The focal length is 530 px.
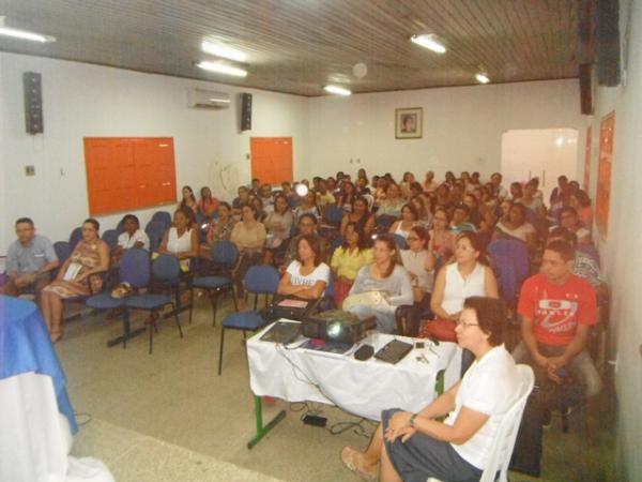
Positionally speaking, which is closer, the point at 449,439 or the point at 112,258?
the point at 449,439

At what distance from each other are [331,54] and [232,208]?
10.6 feet

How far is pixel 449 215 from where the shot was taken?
22.9 feet

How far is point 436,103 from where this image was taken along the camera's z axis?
12.7 metres

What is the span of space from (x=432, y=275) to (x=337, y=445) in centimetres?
221

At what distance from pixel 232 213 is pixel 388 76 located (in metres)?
4.40

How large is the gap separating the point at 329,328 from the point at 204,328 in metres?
3.01

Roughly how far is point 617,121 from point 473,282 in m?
1.89

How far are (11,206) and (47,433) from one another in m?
5.27

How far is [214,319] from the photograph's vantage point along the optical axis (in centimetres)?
619

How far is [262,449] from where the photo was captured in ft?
11.7

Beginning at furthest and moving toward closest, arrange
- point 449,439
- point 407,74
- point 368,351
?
1. point 407,74
2. point 368,351
3. point 449,439

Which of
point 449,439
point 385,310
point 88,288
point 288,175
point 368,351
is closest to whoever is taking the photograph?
point 449,439

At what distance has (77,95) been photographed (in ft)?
25.8

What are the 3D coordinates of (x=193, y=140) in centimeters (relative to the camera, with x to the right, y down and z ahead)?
(-246, -192, 1015)

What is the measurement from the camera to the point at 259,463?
3406 mm

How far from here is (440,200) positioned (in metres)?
9.41

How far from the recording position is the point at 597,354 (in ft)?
13.4

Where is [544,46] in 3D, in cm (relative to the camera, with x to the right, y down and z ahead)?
(312, -272, 738)

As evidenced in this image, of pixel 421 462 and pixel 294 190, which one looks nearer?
pixel 421 462

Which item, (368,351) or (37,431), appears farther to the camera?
(368,351)

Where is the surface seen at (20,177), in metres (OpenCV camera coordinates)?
(-4.06, -0.86, 7.14)

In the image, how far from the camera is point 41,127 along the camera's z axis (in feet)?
23.7
